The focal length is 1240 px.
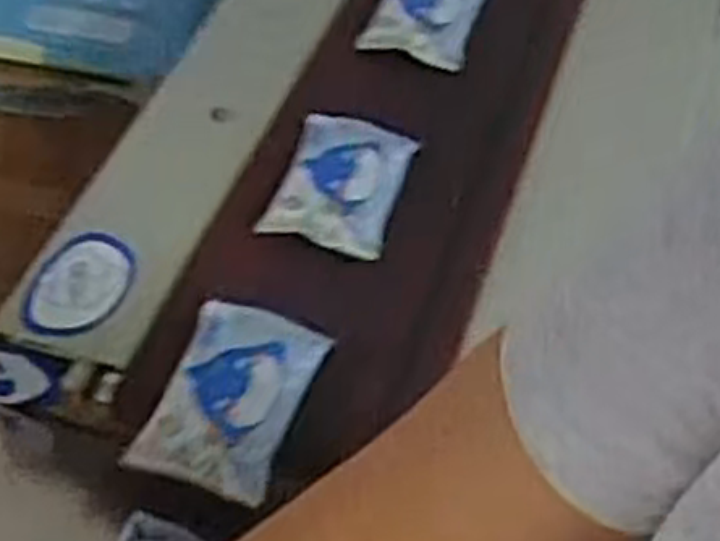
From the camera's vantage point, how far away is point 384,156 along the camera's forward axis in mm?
975

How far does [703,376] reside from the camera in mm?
286

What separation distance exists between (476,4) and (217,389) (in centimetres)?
53.1

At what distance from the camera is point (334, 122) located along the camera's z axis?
1012 millimetres

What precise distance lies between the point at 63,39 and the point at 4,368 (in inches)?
29.14

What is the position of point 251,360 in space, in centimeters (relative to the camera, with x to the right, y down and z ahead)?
(-7.0, 5.8, 79.8)

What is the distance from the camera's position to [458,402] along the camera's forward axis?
14.59 inches

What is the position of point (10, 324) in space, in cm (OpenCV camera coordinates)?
(-24.4, 3.8, 85.4)

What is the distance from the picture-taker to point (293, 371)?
80.1 cm

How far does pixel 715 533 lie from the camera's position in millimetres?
282

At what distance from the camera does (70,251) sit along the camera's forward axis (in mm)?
898

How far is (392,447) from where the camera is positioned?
0.374 m

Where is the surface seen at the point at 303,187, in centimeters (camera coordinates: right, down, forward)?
(-4.3, -6.1, 92.6)

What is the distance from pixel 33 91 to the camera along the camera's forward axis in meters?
1.507
